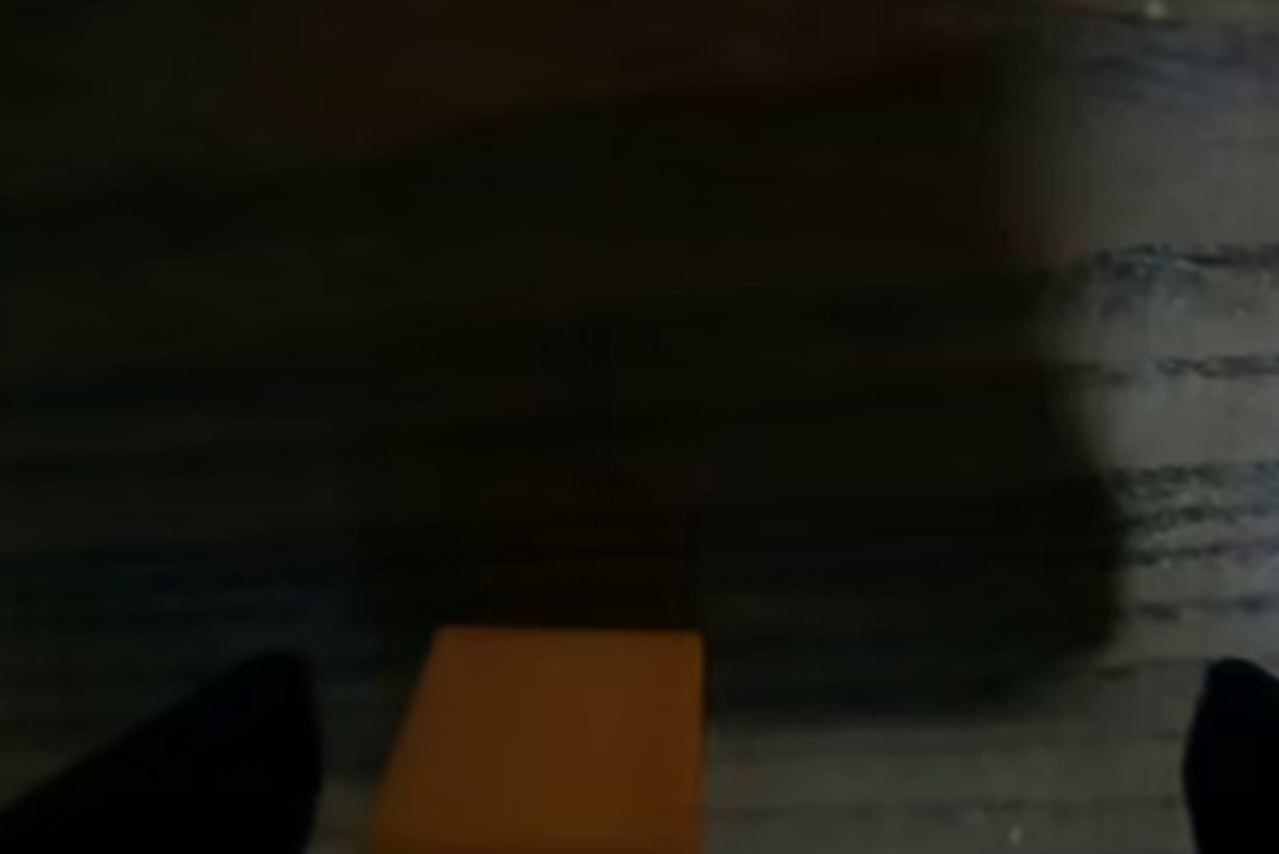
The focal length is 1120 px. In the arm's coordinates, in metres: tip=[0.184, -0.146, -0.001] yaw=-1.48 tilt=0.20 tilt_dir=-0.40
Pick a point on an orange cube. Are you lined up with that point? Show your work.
Orange cube: at (540, 776)
Going straight down, the gripper lands at: (739, 724)
Error right in the image: about -0.016 m
Error up in the image: about 0.000 m
Image right, in the arm's axes = (cos(yaw), sin(yaw)) = (cos(-1.48), sin(-1.48)) = (0.091, -0.996)
Image up, in the arm's axes = (-sin(yaw), cos(yaw)) = (0.996, 0.091)
Move = error right * image right + error up * image up = -0.016 * (0.091, -0.996) + 0.000 * (0.996, 0.091) = (-0.001, 0.016) m
Goal = tip + move = (0.184, -0.146) + (-0.001, 0.016) = (0.183, -0.130) m
Distance to move = sqrt((-0.001)^2 + 0.016^2) = 0.016 m
Lined up (within 0.02 m)? 0.016 < 0.02, so yes
